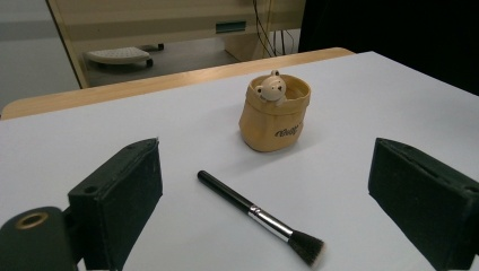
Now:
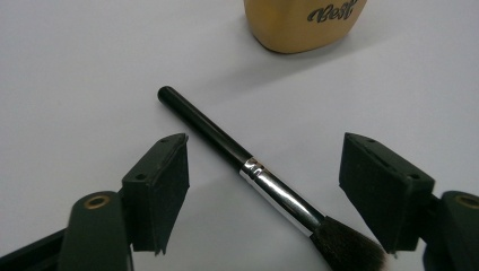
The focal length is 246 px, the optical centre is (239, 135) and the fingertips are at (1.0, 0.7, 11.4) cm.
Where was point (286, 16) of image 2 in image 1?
[264, 133]
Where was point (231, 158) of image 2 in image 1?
[242, 206]
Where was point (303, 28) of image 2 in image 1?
[273, 139]
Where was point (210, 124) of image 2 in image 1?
[229, 189]
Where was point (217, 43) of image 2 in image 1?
[225, 146]
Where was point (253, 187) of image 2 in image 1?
[256, 220]
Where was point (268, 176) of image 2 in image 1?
[263, 213]
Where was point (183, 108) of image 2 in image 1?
[213, 182]
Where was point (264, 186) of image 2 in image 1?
[262, 219]
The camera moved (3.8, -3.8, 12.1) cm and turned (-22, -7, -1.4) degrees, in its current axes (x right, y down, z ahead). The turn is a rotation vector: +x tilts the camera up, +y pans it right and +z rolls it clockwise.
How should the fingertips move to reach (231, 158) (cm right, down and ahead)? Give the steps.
In image 1: (242, 206)
Lens distortion: small
With the camera's turn undone = (242, 206) rotated by (22, 7, 1.4) degrees = (271, 110)
Disparity in y = 110 - 158 = -48 px
Pixels from centre = 110 - 135 = -25 px
Depth = (focal length × move down - pixels from centre × move ahead) / disparity = (246 × (-3.8) - (-25) × 12.1) / (-48) = (-934.8 - (-302.5)) / (-48) = -632.3 / (-48) = 13.2 cm
Right of the camera = (x - centre x) × depth / focal length = (231 - 239) × 13.2 / 246 = -0.4 cm
Down from the camera = (y - centre y) × depth / focal length = (158 - 135) × 13.2 / 246 = 1.2 cm
Offset = (right, down, depth) - fingertips = (-0.4, 1.2, 13.2) - (1.0, 0.7, 11.4) = (-1.4, 0.5, 1.8) cm
If I closed now, would that point be between the fingertips? no
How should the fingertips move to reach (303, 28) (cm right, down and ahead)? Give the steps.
In image 1: (273, 139)
Lens distortion: small, but there's too little parallax to triangulate reliably
Depth ≈ 15.6 cm
Right of the camera = (x - centre x) × depth / focal length = (303 - 239) × 15.6 / 246 = 4.1 cm
Down from the camera = (y - centre y) × depth / focal length = (28 - 135) × 15.6 / 246 = -6.8 cm
Offset = (right, down, depth) - fingertips = (4.1, -6.8, 15.6) - (1.0, 0.7, 11.4) = (3.1, -7.5, 4.2) cm
If I closed now, would that point be between the fingertips? no
